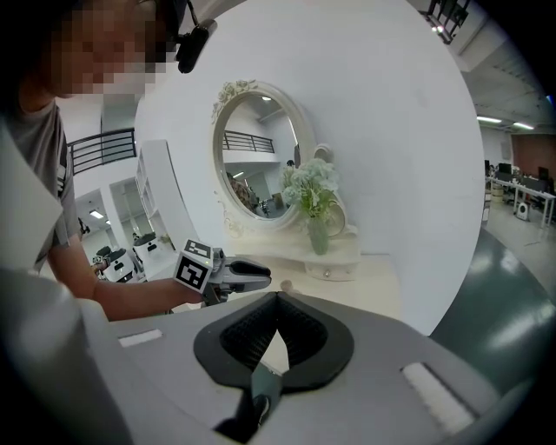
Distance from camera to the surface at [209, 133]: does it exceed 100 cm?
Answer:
No.
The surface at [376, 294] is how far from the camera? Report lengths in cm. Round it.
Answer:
It's about 29 cm away.
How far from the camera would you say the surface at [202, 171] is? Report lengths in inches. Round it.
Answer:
I'd say 29 in.
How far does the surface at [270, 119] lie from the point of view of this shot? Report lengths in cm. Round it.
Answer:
Looks like 43 cm.
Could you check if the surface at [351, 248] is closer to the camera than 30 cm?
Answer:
No.
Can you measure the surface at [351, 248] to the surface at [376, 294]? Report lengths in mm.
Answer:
Roughly 160 mm.
